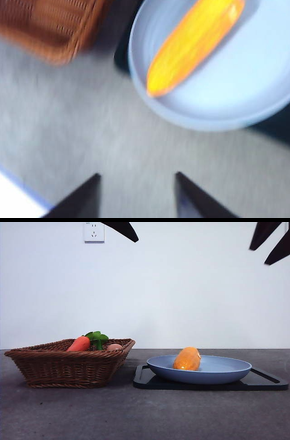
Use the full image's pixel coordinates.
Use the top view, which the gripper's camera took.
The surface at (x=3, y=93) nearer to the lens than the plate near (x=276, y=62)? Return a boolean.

false

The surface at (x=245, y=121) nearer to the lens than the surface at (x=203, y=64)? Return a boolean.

true

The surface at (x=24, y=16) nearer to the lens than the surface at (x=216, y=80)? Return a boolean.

false

